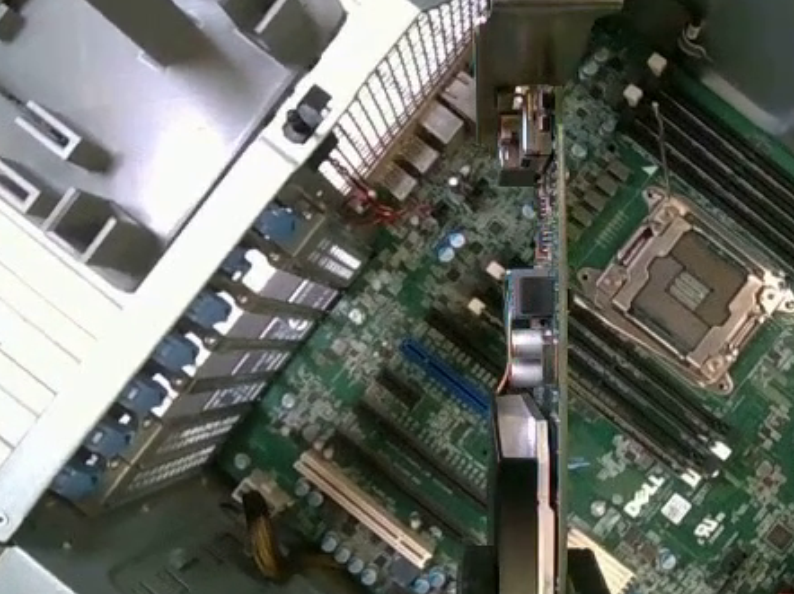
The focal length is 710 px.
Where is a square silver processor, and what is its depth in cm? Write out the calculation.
Pixel: (685, 295)
Endpoints: (624, 244), (746, 341)
Span in pixels = √((746 - 624)² + (341 - 244)²) = 156 px
True span ≈ 8.2 cm
Distance = focal length · true span / span in pixels = 710 · 8.2 / 156 = 37.3 cm
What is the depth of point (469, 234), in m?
0.376
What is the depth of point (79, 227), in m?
0.367
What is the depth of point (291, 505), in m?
0.378
